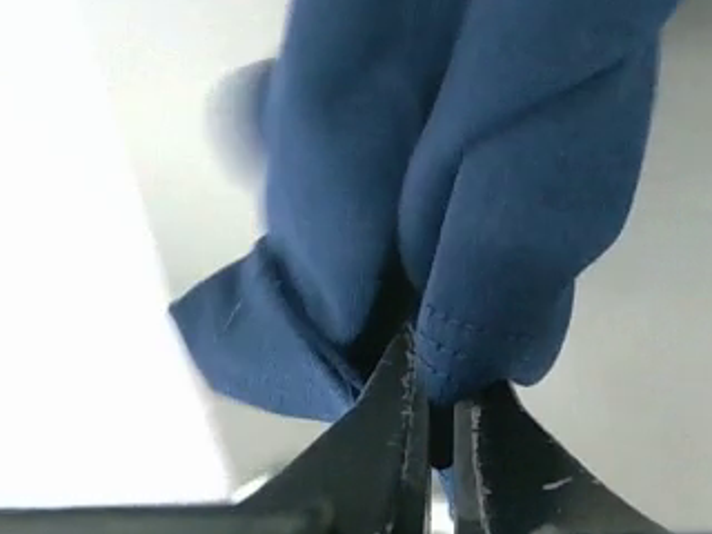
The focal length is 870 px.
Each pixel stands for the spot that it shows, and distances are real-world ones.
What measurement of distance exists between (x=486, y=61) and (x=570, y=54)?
13 millimetres

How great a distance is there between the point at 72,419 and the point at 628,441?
0.286m

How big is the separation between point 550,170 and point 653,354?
0.120 m

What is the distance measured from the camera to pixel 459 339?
0.400 ft

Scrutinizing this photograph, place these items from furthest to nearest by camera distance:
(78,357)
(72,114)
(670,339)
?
1. (78,357)
2. (72,114)
3. (670,339)

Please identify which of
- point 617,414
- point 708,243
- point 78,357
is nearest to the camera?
point 708,243

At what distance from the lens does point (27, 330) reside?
0.411 m

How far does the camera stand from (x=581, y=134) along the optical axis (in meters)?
0.127

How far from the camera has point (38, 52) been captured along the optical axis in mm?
389

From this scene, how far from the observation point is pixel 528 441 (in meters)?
0.096

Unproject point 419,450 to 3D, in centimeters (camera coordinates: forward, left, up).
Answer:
(9.5, -0.7, -2.0)

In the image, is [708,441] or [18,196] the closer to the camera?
[708,441]

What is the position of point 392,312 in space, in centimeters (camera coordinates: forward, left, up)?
(15.2, -0.7, -0.8)

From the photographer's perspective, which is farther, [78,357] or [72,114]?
[78,357]

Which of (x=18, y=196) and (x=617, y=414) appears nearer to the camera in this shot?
(x=617, y=414)

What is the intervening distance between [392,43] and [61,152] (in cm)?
29.6

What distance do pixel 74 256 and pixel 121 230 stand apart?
2.5 centimetres

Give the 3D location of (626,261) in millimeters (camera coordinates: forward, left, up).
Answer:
(219, -70, 1)

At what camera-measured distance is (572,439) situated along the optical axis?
26.8cm

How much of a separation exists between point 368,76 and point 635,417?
0.146 m

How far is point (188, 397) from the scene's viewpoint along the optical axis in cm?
47.2

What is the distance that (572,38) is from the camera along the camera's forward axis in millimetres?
128

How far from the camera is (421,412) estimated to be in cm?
10.8
